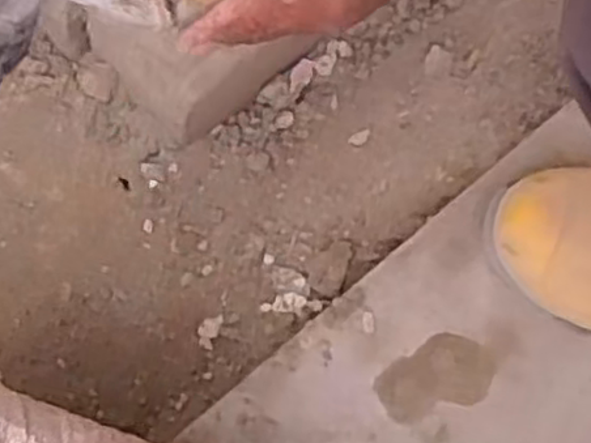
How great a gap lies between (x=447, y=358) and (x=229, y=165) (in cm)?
20.9

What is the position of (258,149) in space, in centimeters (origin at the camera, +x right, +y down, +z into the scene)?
(-2.8, -5.2, 62.7)

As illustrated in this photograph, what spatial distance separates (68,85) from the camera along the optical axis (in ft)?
1.981

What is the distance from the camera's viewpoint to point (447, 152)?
600 mm

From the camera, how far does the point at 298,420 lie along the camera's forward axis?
0.518 m

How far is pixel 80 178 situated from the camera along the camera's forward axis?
0.589m

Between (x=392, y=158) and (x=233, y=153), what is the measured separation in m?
0.116

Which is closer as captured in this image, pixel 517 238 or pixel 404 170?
pixel 517 238

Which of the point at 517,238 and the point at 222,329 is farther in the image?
the point at 222,329

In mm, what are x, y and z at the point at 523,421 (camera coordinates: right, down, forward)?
(140, 124, 528)

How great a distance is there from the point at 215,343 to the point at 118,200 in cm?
12.2

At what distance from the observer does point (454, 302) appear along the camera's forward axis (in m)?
0.545

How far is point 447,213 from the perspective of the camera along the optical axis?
0.557 m

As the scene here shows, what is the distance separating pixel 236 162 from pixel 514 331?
0.746 ft

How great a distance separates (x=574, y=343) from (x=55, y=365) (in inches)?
13.30

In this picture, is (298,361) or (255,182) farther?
(255,182)

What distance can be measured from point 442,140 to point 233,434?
25.1 centimetres

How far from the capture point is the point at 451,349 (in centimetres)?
53.5

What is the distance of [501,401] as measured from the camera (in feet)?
1.740

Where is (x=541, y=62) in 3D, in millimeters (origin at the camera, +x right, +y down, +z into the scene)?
(176, -114, 626)

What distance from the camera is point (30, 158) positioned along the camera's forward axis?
586mm
